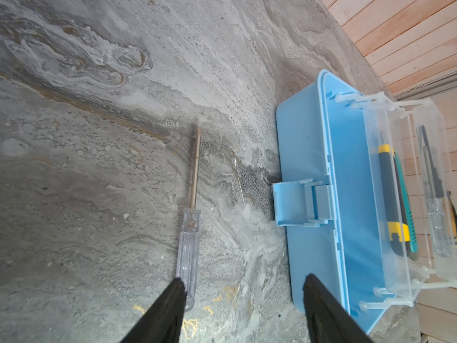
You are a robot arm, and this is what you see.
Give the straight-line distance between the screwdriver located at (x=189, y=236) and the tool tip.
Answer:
~9.1 cm
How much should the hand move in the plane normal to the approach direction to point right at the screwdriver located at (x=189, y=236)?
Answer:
left: 4.7 cm, down: 3.3 cm
